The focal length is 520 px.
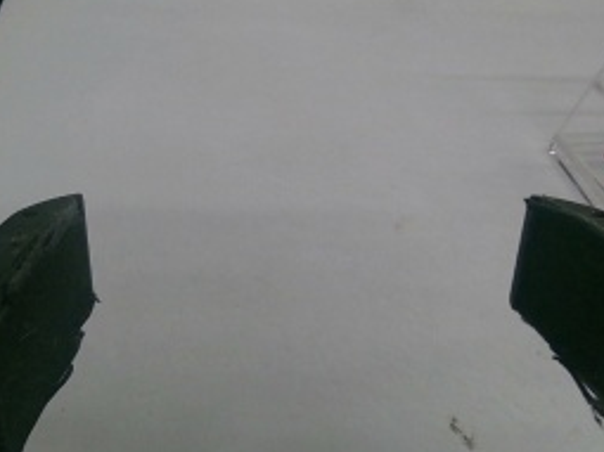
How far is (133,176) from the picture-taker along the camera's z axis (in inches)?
6.81

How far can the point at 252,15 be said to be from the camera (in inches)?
9.85

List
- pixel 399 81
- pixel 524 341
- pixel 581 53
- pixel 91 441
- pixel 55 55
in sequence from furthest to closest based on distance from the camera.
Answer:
pixel 581 53
pixel 399 81
pixel 55 55
pixel 524 341
pixel 91 441

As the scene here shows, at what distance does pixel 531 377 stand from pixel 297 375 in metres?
0.07

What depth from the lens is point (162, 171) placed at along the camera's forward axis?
0.18 meters

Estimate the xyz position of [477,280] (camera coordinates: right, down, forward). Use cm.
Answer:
(5.5, 1.7, 17.0)

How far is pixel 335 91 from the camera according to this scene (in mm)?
222

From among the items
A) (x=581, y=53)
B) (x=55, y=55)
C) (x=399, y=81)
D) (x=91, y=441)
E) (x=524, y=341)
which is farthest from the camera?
(x=581, y=53)

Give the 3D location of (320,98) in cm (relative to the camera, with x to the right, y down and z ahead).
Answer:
(0.7, -5.4, 21.7)

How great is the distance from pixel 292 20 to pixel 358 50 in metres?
0.04

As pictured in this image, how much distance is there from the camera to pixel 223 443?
124mm

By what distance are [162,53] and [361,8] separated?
0.11 m

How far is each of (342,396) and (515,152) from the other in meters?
0.13

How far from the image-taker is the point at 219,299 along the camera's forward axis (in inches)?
5.87

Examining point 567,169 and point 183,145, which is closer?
point 183,145

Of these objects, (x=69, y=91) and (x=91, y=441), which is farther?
(x=69, y=91)

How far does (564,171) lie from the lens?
21.1 cm

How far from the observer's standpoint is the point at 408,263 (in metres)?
0.17

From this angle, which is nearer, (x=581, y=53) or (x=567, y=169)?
(x=567, y=169)

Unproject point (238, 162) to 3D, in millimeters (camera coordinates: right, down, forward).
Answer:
(-24, -23, 186)

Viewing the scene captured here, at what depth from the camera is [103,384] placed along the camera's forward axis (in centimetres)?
12.7

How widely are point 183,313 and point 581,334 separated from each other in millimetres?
97

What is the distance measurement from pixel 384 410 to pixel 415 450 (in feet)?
0.04
